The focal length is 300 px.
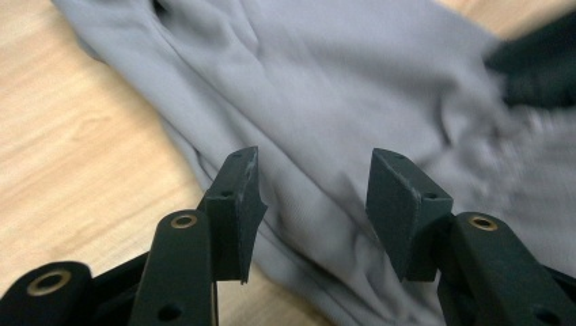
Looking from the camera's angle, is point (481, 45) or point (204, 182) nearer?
point (204, 182)

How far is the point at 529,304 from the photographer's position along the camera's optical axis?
47 millimetres

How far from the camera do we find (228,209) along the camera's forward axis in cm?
7.2

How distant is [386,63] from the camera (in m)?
0.166

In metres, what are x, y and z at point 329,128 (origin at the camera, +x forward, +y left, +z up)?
(0.145, -0.020, 0.017)

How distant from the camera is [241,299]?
11.7 cm

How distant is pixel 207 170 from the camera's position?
0.451 ft

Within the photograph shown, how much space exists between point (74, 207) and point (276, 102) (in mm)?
110

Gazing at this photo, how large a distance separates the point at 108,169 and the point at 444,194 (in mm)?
150

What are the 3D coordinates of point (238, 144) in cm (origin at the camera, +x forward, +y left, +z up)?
(14.5, 2.4, 0.9)

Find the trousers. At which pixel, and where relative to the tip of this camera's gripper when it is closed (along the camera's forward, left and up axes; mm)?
[340,87], offset (52, -20, 50)

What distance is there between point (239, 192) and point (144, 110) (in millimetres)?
119

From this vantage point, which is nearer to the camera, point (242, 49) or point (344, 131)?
point (344, 131)

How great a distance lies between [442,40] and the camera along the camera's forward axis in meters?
0.177

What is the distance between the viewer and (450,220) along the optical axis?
73 mm

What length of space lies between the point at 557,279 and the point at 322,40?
0.511ft

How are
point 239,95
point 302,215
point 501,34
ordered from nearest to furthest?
point 302,215
point 239,95
point 501,34

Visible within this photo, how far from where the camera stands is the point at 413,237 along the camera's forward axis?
0.250 ft
